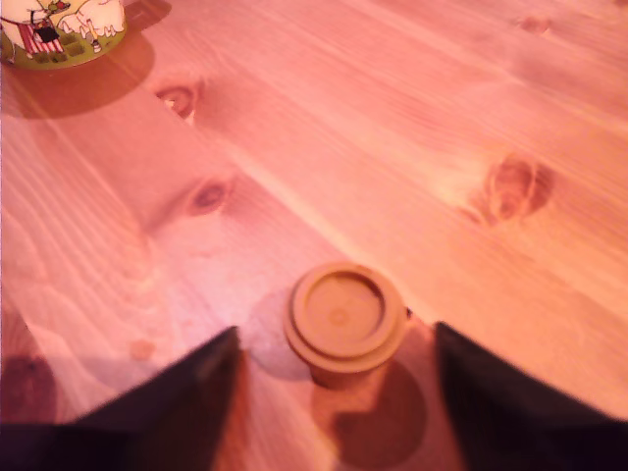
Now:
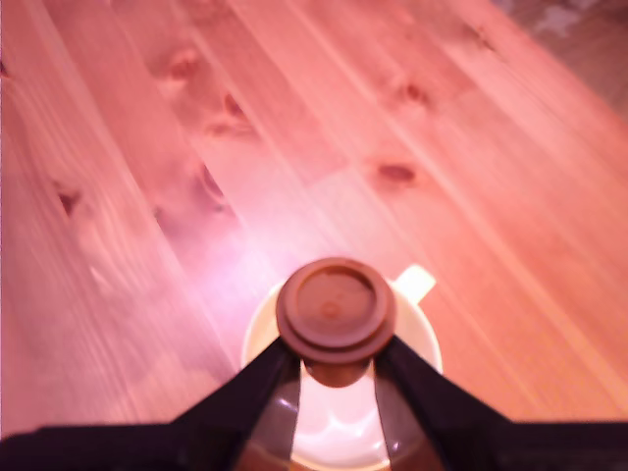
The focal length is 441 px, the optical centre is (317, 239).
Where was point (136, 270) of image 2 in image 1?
out of view
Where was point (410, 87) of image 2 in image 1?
out of view
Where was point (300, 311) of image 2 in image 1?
moved
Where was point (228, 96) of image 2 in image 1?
out of view
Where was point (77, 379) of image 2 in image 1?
out of view
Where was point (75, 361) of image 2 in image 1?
out of view
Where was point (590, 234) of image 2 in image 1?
out of view
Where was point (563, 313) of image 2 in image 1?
out of view
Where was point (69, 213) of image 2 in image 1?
out of view
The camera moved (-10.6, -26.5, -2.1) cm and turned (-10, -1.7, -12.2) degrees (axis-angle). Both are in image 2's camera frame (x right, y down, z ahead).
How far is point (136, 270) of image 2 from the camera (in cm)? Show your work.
In image 1: out of view, so can't triangulate
Estimated depth ≈ 27.0 cm
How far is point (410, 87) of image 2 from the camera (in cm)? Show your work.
In image 1: out of view, so can't triangulate
Estimated depth ≈ 36.1 cm
